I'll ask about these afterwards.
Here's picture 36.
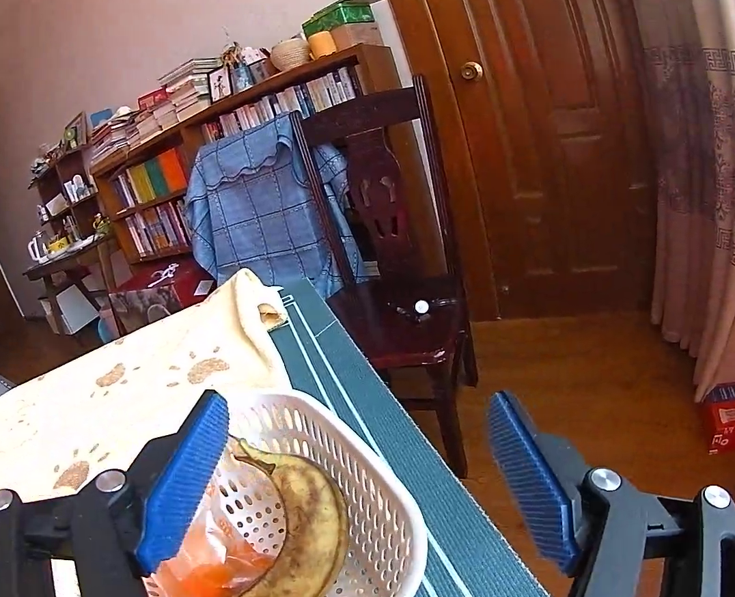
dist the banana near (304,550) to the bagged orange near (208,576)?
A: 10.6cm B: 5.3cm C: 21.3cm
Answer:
B: 5.3cm
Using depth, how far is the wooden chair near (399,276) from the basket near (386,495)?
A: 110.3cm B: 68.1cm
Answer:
A: 110.3cm
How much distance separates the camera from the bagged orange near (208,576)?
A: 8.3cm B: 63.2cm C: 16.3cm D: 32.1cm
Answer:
C: 16.3cm
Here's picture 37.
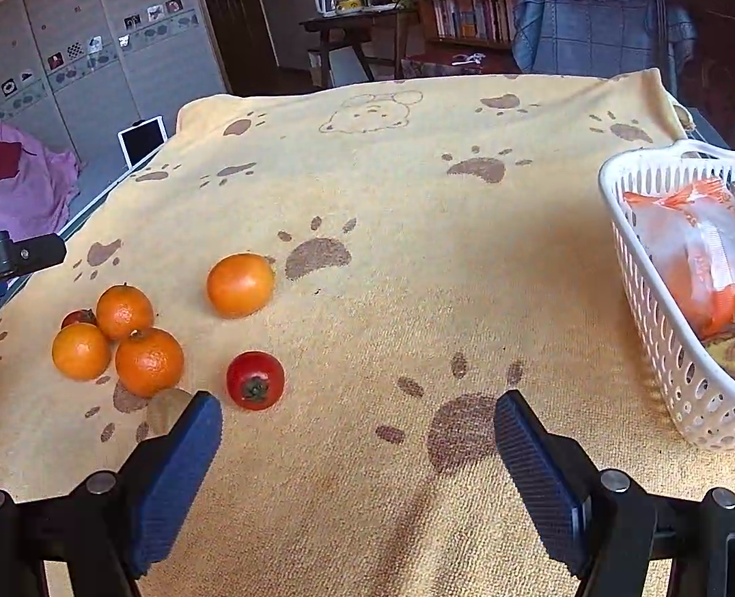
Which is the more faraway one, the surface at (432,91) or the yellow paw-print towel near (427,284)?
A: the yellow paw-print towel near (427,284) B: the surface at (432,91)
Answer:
B: the surface at (432,91)
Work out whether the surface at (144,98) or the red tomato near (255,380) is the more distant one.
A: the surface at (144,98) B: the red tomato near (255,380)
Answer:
A: the surface at (144,98)
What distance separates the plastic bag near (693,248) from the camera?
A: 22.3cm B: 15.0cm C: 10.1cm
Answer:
B: 15.0cm
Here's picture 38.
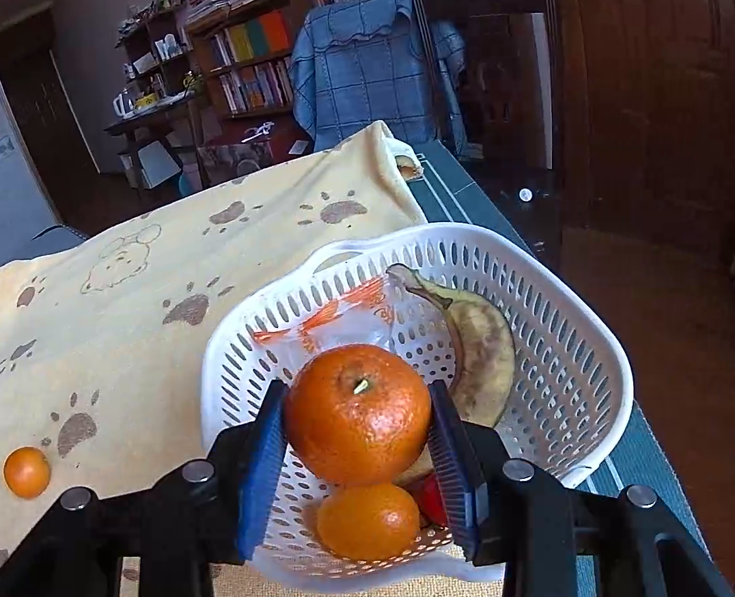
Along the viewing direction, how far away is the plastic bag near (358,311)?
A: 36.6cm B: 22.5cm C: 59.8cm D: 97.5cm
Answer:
B: 22.5cm
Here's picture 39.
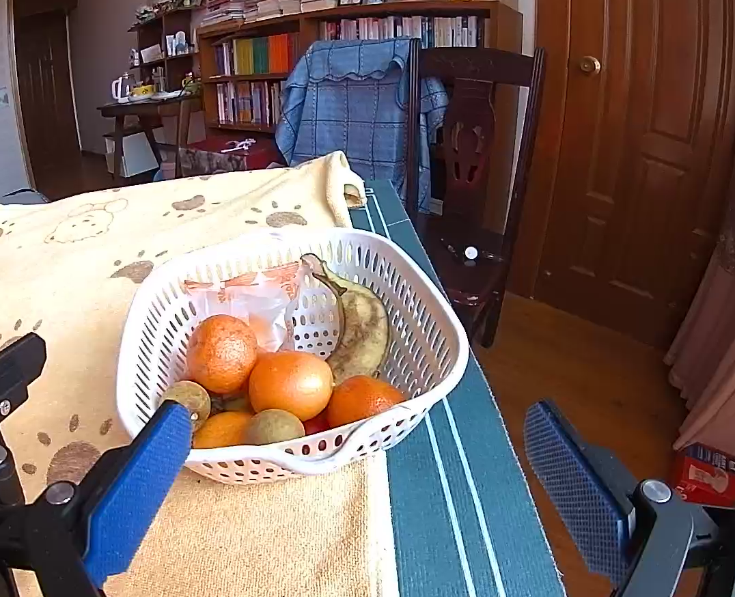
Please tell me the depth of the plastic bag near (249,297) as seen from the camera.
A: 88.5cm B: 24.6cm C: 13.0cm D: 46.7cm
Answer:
B: 24.6cm
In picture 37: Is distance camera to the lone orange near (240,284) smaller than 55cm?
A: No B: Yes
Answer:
B: Yes
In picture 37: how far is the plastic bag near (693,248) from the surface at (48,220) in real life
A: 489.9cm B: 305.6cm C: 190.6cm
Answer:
C: 190.6cm
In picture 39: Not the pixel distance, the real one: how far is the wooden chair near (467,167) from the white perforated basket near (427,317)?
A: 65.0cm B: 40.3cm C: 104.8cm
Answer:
C: 104.8cm
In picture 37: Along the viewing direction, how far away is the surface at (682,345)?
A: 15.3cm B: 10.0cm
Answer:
B: 10.0cm
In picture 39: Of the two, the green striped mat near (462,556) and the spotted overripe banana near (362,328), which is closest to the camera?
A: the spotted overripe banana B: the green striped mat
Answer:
B: the green striped mat
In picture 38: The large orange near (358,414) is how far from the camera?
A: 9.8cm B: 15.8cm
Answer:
A: 9.8cm
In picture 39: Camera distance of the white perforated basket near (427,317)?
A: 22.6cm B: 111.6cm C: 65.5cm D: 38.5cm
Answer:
A: 22.6cm
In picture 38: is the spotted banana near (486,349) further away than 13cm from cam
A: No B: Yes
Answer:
B: Yes
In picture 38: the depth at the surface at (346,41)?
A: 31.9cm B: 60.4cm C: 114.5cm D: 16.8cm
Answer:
C: 114.5cm
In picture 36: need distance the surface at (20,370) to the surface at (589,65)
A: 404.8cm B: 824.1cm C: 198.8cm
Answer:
A: 404.8cm
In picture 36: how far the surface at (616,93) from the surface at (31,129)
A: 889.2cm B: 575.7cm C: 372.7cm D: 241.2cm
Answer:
C: 372.7cm
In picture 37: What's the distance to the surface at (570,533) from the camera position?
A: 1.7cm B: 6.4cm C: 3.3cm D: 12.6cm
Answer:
B: 6.4cm
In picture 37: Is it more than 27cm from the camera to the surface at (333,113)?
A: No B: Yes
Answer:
B: Yes
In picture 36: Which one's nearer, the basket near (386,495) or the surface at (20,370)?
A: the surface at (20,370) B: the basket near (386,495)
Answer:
B: the basket near (386,495)
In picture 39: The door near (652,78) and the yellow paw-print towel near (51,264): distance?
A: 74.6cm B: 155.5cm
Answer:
B: 155.5cm
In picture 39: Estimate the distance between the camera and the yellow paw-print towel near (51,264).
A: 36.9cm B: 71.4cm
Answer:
A: 36.9cm
